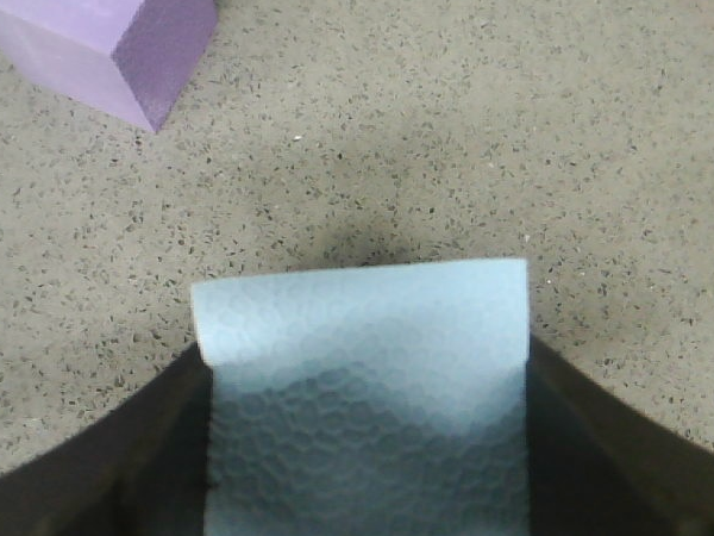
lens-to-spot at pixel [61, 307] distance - 22.8 cm
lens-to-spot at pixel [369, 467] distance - 10.0 cm
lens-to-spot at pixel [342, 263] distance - 24.0 cm
